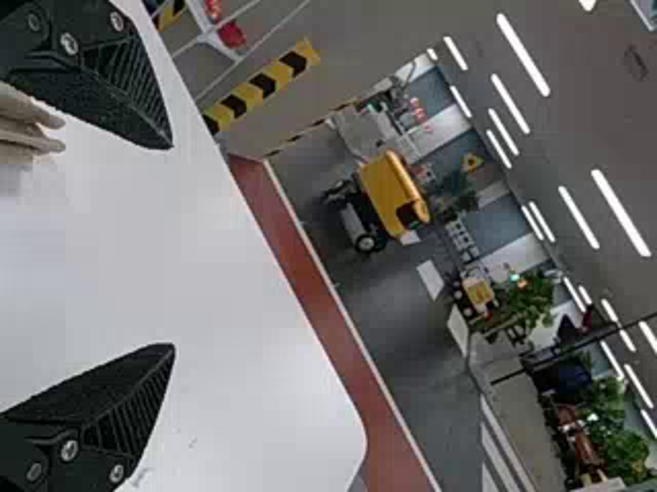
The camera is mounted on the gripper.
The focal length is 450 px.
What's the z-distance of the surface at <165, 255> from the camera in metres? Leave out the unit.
0.41
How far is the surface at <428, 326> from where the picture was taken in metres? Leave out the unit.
5.48
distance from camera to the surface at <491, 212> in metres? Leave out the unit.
9.98
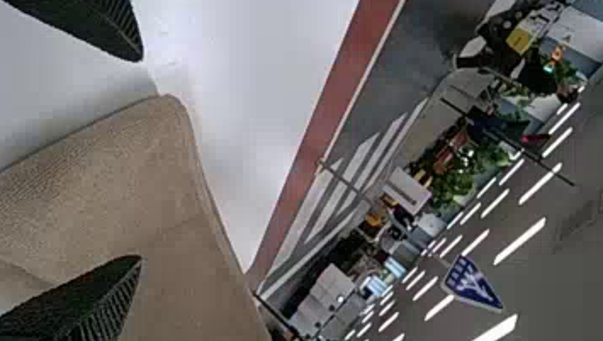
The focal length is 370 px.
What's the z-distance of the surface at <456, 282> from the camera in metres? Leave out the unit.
3.14
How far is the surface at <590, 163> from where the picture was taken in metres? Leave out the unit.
6.43
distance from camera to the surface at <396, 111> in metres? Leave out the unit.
5.24
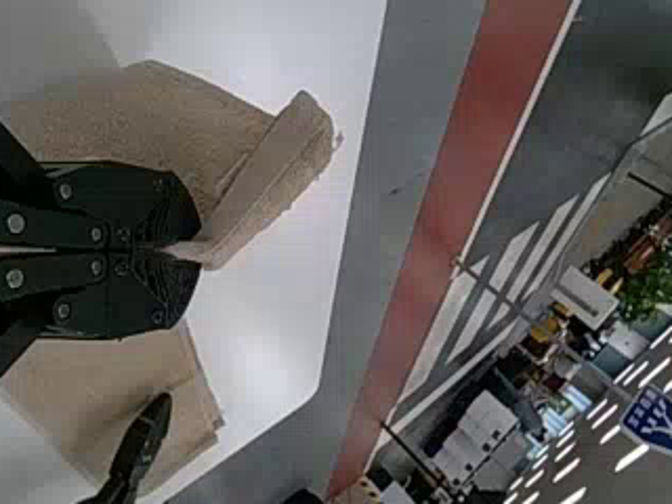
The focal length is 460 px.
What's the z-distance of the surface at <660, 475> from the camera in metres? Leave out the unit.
5.41
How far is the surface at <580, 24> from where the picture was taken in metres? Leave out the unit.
2.69
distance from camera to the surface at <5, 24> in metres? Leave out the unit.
0.28
